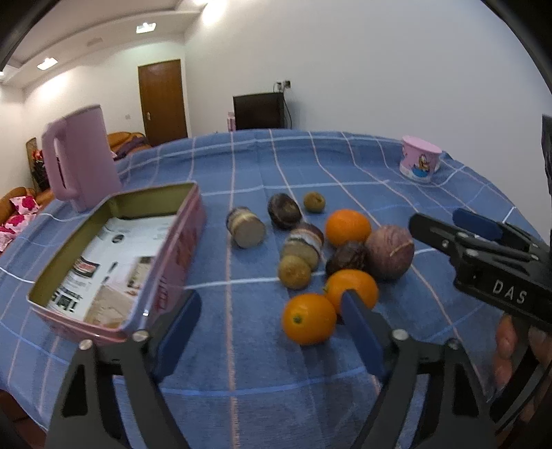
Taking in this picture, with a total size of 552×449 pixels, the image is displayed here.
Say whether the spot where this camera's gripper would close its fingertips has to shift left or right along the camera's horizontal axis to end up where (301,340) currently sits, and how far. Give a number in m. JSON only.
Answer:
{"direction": "right", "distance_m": 0.019}

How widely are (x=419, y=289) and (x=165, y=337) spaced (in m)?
0.196

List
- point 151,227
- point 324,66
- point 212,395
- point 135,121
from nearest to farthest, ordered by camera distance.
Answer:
point 212,395, point 151,227, point 324,66, point 135,121

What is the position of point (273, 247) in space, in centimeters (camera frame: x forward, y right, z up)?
(20.9, 0.3, -1.1)

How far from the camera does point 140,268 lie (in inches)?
7.35

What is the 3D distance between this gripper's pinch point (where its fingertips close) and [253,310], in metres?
0.031

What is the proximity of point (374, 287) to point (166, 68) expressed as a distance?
4.759 metres

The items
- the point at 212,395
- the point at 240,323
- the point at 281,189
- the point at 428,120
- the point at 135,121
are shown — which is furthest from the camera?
the point at 135,121

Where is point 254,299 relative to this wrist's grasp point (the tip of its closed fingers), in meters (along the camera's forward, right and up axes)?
(0.028, -0.012, -0.014)

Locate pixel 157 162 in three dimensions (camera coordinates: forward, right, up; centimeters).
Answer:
(41.9, -26.1, 17.0)

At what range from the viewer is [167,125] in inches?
136.73

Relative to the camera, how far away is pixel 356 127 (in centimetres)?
113.9

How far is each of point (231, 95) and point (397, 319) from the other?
2.762m

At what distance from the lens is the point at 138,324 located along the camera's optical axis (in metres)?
0.096

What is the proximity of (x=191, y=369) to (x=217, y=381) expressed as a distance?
0.020 meters

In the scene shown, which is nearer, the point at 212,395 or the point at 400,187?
the point at 212,395

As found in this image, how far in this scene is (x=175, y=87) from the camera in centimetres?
313.8

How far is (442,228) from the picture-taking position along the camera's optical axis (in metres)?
0.099

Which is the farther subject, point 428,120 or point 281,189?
point 428,120

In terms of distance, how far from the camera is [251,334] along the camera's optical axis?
13.4 centimetres

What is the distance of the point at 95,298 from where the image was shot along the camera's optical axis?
0.487 feet

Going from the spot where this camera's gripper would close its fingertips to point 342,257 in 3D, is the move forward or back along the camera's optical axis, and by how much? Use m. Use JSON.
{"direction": "forward", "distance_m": 0.026}

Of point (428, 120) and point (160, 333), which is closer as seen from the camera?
point (160, 333)

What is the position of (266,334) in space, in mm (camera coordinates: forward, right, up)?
(134, -2, -67)

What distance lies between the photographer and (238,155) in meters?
0.422

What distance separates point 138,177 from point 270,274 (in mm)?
425

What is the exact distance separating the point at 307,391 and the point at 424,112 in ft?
4.041
